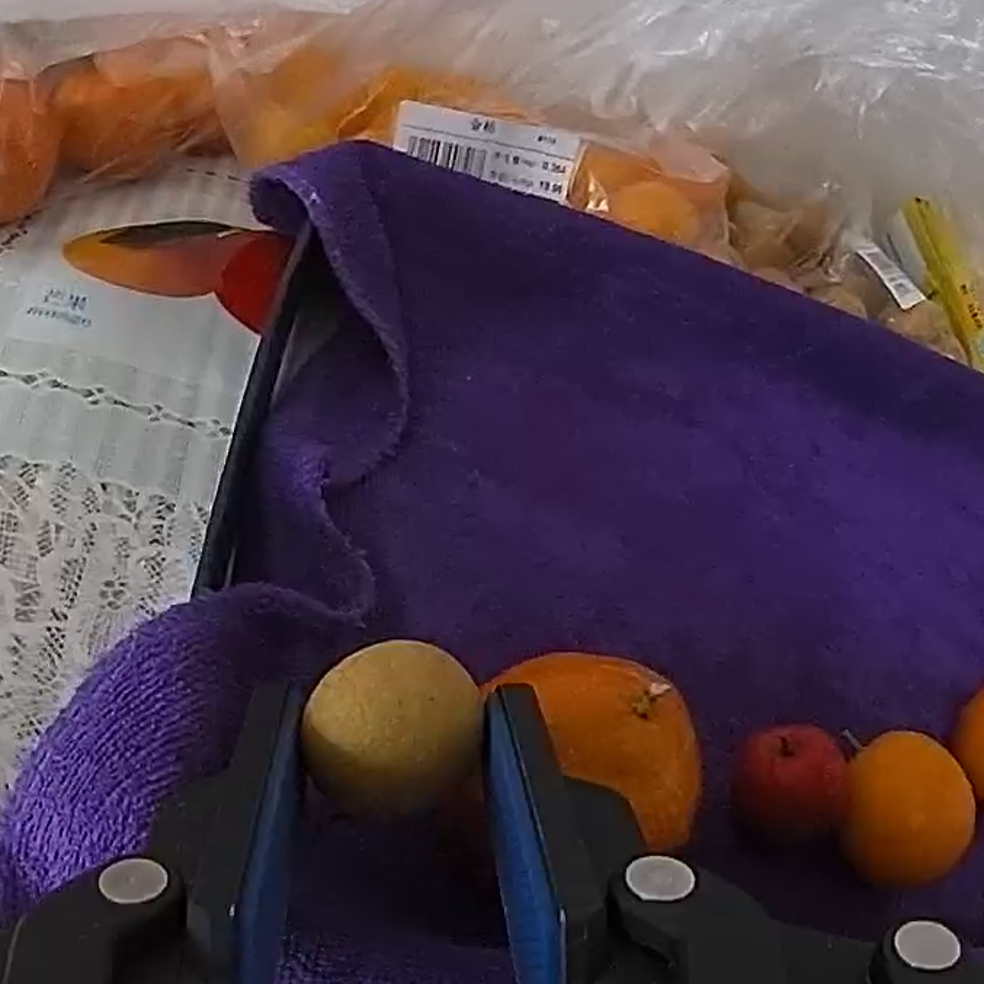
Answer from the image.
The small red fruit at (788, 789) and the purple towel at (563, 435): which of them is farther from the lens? the purple towel
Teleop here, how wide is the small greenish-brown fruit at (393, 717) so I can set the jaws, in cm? 2.2 cm
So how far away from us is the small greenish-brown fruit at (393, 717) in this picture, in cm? 10.7 cm
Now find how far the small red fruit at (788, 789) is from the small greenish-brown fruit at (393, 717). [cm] 9.3 cm
